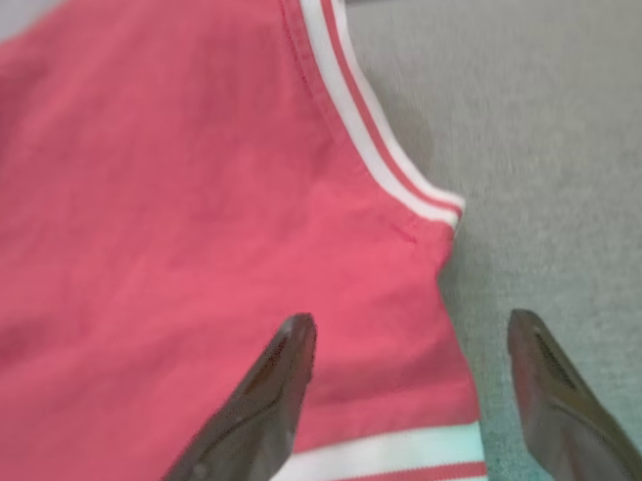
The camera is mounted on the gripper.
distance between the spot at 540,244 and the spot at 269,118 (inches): 4.0
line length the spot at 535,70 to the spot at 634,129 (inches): 2.1
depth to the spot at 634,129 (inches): 6.7
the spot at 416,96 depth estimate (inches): 8.3
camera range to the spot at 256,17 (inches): 6.9
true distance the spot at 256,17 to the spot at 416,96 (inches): 2.9
